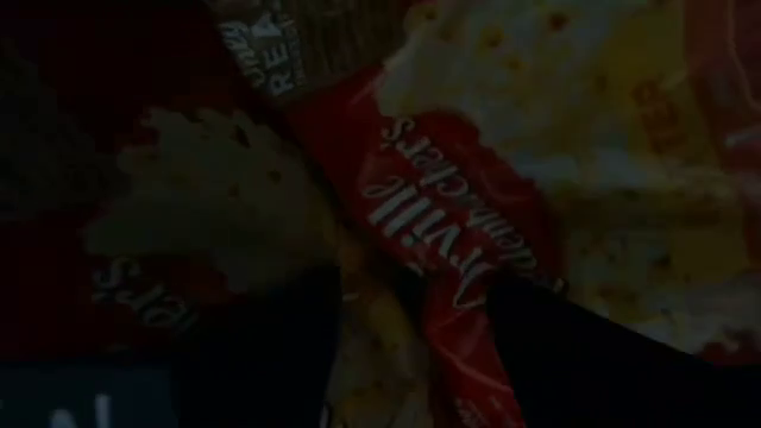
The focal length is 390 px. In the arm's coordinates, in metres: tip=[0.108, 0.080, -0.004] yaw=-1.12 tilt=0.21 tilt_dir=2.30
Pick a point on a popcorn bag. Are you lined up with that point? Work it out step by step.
Popcorn bag: at (540, 149)
Going straight down, the gripper lands at: (419, 284)
Offset right in the picture ≈ 0.028 m
Offset up in the picture ≈ 0.039 m
Picture right, in the arm's axes = (cos(yaw), sin(yaw)) = (cos(-1.12), sin(-1.12)) = (0.436, -0.900)
Picture up, in the arm's axes = (-sin(yaw), cos(yaw)) = (0.900, 0.436)
Move = offset right × picture right + offset up × picture up = 0.028 × (0.436, -0.900) + 0.039 × (0.900, 0.436) = (0.047, -0.008) m
Goal = tip + move = (0.108, 0.080) + (0.047, -0.008) = (0.155, 0.072) m
Length of the move = √(0.047² + (-0.008)²) = 0.048 m
Lined up (within 0.02 m)? 0.048 ≥ 0.02, so no
